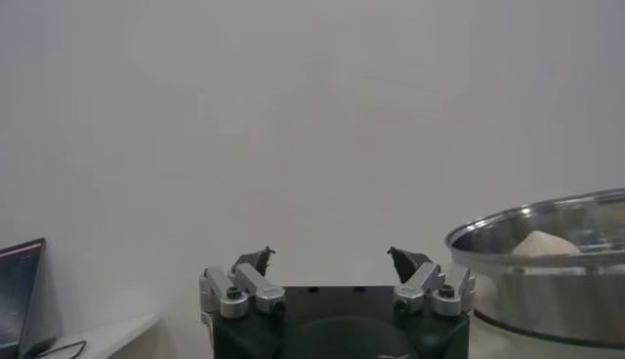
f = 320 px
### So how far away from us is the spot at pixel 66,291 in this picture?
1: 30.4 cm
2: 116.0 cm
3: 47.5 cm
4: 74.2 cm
4

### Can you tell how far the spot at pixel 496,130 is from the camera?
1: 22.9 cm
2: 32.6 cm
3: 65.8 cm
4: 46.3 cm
3

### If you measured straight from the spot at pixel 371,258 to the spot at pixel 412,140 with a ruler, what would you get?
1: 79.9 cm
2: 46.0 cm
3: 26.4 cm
3

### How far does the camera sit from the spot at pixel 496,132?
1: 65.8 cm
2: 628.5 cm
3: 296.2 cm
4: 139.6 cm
1

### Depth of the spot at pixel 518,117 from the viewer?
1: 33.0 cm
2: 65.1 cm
2

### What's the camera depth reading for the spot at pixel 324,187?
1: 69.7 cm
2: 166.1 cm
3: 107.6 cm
1

